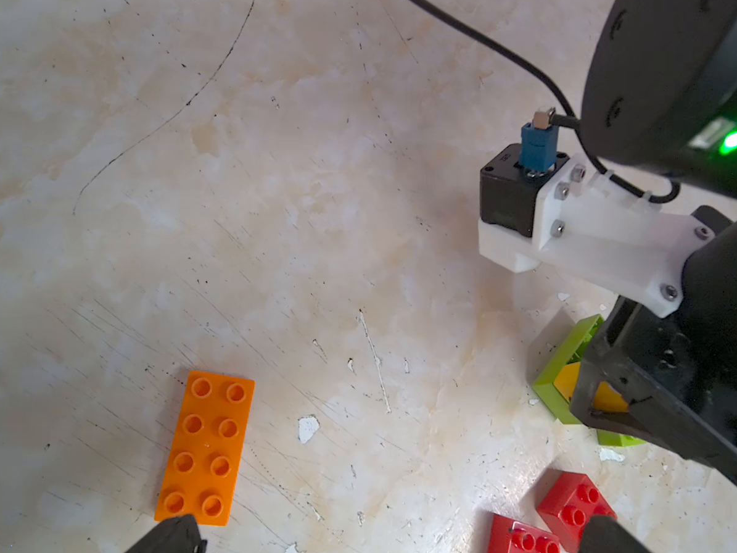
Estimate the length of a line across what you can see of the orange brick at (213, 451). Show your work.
True span ≈ 3.1 cm
Edge pixels: (173, 444), (240, 457)
Span in pixels = √((240 - 173)² + (457 - 444)²) = 68 px
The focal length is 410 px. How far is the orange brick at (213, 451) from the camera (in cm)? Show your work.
Distance from the camera = focal length · true span / span in pixels = 410 · 3.1 / 68 = 18.7 cm
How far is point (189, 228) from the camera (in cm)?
22.8
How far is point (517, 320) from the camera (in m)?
0.280
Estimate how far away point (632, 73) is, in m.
0.099
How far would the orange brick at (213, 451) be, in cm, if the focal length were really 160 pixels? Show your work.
Distance from the camera = focal length · true span / span in pixels = 160 · 3.1 / 68 = 7.3 cm
